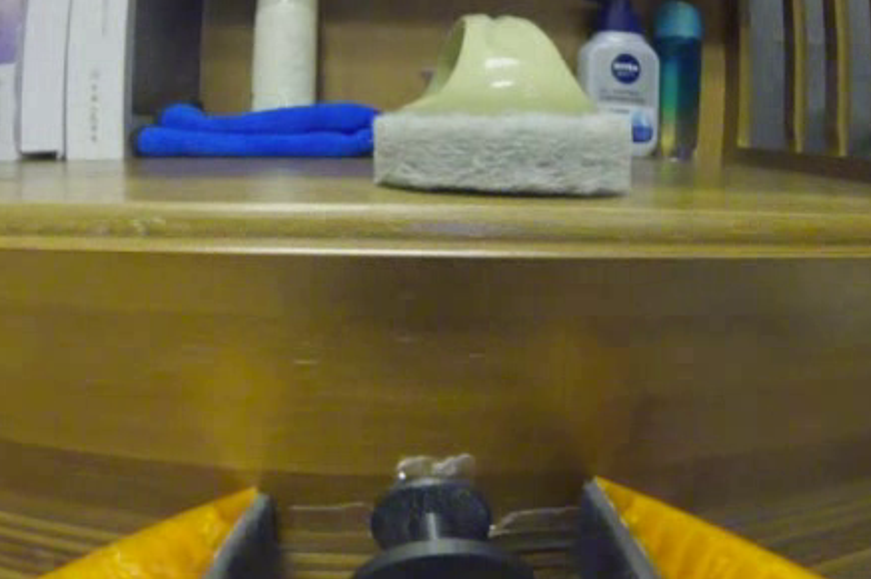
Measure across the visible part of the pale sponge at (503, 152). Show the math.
Real size ≈ 6.6 cm
Endpoints: (374, 151), (631, 154)
Size in pixels = √((631 - 374)² + (154 - 151)²) = 257 px
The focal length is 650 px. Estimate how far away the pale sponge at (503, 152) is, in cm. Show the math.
Distance from the camera = focal length × real size / size in pixels = 650 × 6.6 / 257 = 16.7 cm
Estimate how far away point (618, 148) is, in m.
0.16
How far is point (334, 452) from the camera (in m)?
0.13
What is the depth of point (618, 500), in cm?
13.1
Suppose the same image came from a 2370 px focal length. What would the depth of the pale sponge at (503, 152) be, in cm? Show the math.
Distance from the camera = focal length × real size / size in pixels = 2370 × 6.6 / 257 = 60.9 cm
